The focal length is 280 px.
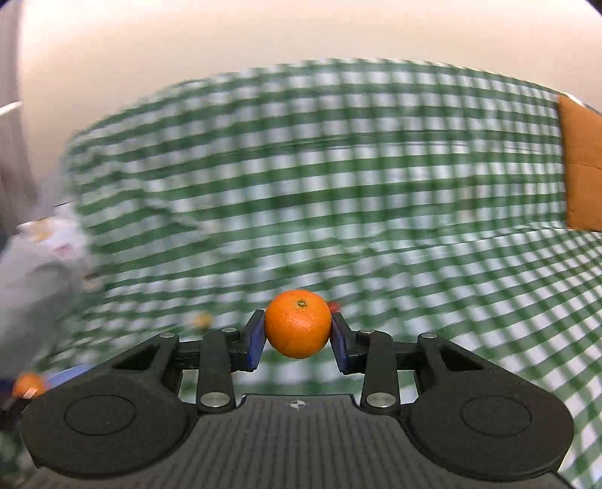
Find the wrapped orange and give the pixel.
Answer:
(26, 383)

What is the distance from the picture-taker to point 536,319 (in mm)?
343

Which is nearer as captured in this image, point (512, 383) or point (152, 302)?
point (512, 383)

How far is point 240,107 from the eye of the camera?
542 mm

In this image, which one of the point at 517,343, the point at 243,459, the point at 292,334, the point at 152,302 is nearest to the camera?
the point at 243,459

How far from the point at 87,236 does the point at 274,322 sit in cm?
66.2

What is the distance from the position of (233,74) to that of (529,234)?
812 millimetres

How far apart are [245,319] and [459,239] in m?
0.493

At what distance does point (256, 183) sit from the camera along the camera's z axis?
1.938 ft

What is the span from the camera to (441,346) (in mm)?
81

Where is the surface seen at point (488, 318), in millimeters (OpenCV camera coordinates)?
(310, 108, 377)

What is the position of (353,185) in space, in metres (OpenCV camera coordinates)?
(0.116, -0.142, 0.589)

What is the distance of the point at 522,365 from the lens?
0.280 meters

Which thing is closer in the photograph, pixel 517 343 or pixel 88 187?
pixel 517 343

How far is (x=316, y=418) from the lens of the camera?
52 mm

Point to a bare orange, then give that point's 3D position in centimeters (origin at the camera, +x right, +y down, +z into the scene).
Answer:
(297, 323), at (-0.1, 3.3, 12.7)

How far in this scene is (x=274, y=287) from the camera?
527mm

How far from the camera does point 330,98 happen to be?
0.539 metres

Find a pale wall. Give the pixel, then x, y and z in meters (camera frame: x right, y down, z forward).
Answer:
[263, 29], at (-0.093, -0.567, 0.552)

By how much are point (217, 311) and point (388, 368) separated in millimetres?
451
